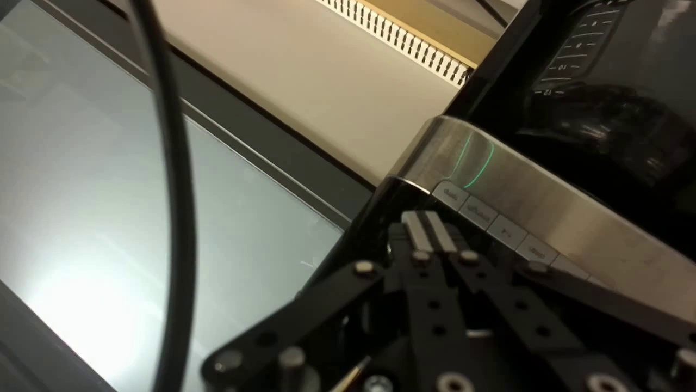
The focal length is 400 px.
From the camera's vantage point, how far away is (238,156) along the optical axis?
0.67 metres

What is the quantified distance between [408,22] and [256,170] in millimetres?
336

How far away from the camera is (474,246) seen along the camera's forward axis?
204mm

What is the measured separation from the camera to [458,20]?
0.61 metres

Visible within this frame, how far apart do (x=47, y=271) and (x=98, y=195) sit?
16.2cm

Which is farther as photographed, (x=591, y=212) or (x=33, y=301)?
(x=33, y=301)

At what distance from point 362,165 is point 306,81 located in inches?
6.80

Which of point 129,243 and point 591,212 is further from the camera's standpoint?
point 129,243

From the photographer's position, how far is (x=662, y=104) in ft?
0.77

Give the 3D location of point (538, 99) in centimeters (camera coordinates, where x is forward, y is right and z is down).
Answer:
(27.6, 13.0, -6.7)

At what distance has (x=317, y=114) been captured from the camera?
0.63 metres

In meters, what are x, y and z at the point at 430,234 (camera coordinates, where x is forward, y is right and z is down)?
(0.148, 0.030, 0.014)

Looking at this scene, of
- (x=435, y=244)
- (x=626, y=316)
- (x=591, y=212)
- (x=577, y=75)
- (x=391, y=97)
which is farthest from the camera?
(x=391, y=97)

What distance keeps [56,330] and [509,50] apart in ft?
2.71

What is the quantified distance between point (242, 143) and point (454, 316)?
585mm

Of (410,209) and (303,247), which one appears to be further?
(303,247)

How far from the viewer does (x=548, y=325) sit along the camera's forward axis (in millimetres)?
91

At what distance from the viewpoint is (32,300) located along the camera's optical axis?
0.72 metres

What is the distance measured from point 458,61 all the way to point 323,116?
22.1 cm

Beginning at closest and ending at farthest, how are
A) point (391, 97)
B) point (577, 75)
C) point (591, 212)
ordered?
point (591, 212), point (577, 75), point (391, 97)

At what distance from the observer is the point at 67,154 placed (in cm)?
75.6

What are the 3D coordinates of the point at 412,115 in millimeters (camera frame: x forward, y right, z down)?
(618, 98, -128)

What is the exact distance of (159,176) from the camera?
2.372ft
